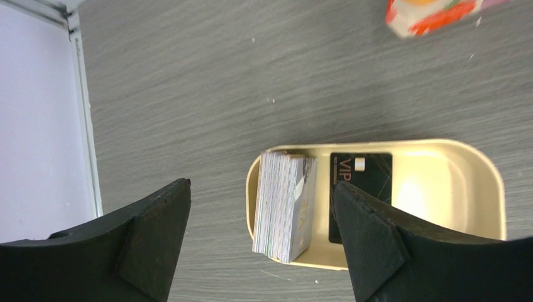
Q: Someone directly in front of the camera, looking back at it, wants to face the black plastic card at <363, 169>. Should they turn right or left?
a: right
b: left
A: b
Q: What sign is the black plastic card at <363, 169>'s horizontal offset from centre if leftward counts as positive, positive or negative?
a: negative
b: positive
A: a
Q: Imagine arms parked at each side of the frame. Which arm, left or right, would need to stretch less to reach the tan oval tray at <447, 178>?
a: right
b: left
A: a
